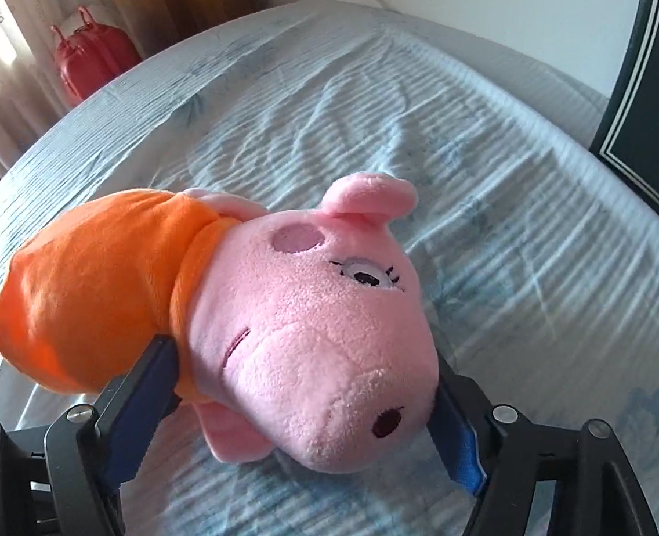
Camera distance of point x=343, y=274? about 4 inches
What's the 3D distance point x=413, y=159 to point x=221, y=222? about 7 inches
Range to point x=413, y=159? about 10 inches
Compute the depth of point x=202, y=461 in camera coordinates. about 7 inches
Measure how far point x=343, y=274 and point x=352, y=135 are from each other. about 8 inches
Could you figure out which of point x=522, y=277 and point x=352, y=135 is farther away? point x=352, y=135
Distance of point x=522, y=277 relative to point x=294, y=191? about 6 inches
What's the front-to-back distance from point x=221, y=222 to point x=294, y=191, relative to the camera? about 5 inches
